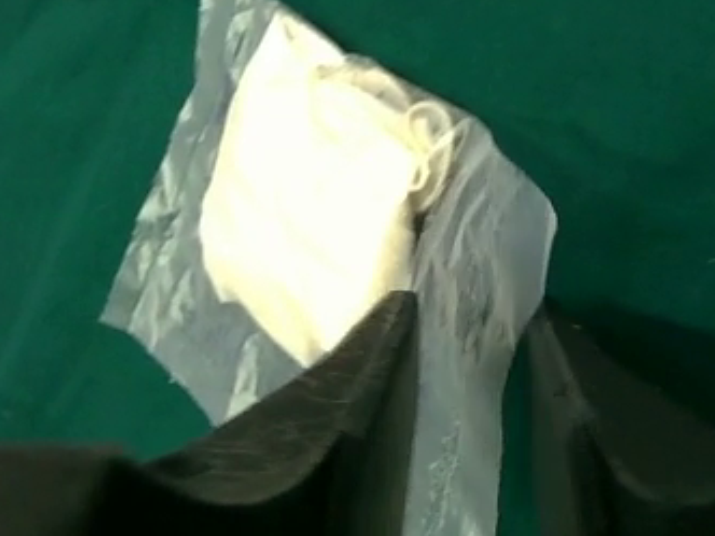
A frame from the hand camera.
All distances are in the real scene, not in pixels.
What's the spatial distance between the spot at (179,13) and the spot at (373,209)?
0.101 metres

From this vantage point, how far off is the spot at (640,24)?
0.146 metres

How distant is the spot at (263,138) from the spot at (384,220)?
0.048 metres

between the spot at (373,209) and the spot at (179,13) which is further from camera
the spot at (179,13)

